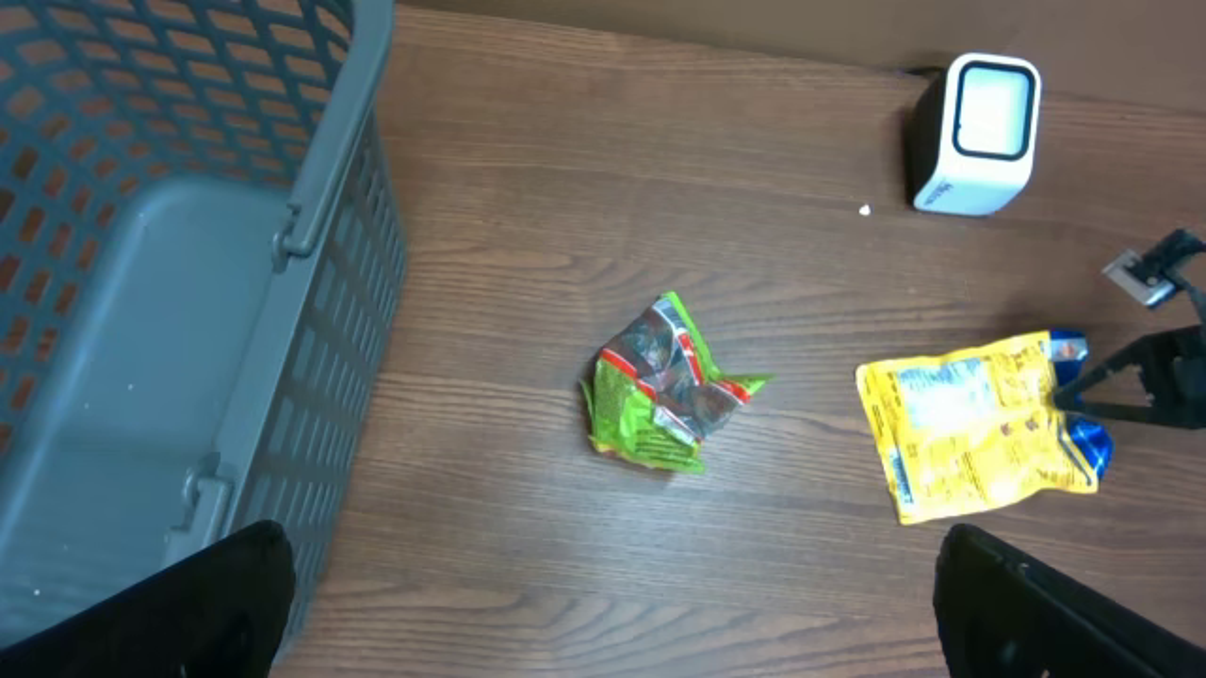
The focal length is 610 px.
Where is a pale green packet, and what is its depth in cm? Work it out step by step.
Location: (664, 396)
Edge pixels: (605, 345), (707, 434)
Span in pixels = sqrt((707 - 605)^2 + (434 - 345)^2) = 135 px
Physical span: about 10.7 cm
Distance from the camera = focal length * physical span / span in pixels = 610 * 10.7 / 135 = 48.3 cm
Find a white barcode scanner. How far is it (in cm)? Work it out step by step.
Location: (973, 125)
Edge pixels: (963, 213), (979, 54)
Span in pixels = sqrt((979 - 963)^2 + (213 - 54)^2) = 160 px
Physical span: about 14.1 cm
Distance from the camera = focal length * physical span / span in pixels = 610 * 14.1 / 160 = 53.8 cm
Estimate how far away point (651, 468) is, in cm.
50.7
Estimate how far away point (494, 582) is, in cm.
47.3
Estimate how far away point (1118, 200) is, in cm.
62.4
